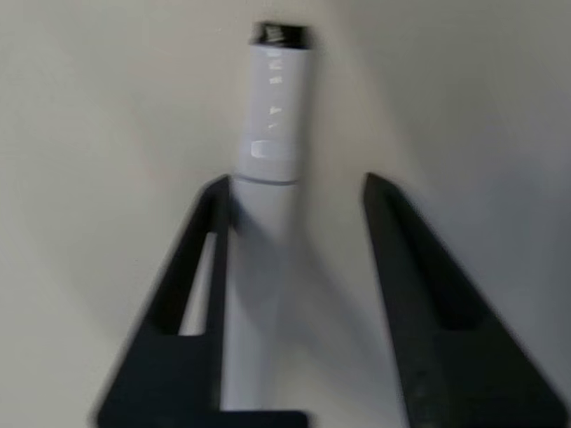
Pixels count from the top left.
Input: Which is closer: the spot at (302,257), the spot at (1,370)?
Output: the spot at (302,257)
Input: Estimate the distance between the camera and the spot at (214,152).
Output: 124 millimeters
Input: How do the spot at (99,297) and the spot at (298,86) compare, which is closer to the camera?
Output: the spot at (298,86)
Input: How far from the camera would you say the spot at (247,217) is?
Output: 119 millimeters
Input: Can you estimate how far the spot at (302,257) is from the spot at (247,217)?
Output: 25 millimeters
